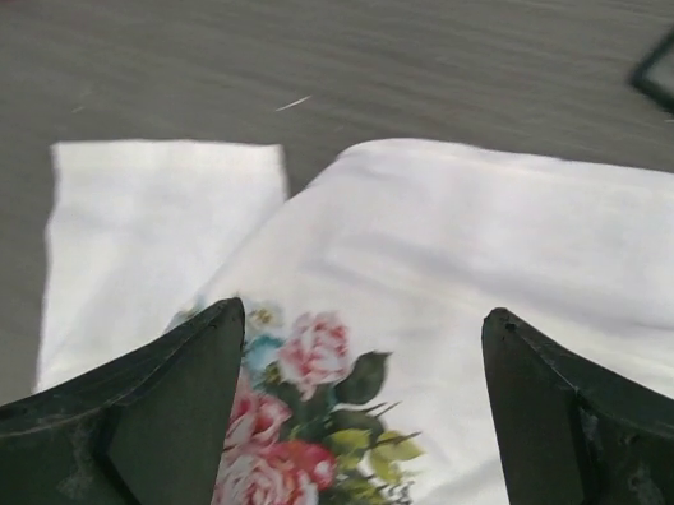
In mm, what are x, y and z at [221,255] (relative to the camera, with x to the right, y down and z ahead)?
(-83, 2, 405)

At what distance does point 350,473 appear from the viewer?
35.1cm

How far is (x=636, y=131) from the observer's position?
33.9 cm

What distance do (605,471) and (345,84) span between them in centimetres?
36.7

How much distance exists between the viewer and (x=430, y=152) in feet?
1.22

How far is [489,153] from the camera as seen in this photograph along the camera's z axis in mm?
362

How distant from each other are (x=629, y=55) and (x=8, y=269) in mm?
492

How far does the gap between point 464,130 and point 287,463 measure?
252mm

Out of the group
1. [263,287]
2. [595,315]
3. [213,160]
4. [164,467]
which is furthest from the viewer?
[213,160]

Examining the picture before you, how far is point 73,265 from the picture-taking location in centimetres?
44.1

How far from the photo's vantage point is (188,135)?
1.422 feet

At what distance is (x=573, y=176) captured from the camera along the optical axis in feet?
1.12

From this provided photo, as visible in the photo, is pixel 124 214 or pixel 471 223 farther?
pixel 124 214

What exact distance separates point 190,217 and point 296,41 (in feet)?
0.51

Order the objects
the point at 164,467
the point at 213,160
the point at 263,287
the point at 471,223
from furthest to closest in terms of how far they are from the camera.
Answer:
the point at 213,160
the point at 263,287
the point at 471,223
the point at 164,467

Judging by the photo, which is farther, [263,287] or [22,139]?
[22,139]

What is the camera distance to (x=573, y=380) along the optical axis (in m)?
0.09

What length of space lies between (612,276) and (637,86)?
12.5 centimetres

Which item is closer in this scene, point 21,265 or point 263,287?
point 263,287

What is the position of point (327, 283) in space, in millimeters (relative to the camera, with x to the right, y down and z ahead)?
(-6, 21, 375)

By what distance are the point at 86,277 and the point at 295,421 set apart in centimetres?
20.2

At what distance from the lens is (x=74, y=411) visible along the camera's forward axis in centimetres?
7.8

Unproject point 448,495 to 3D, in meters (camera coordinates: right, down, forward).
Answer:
(0.068, 0.149, 0.331)
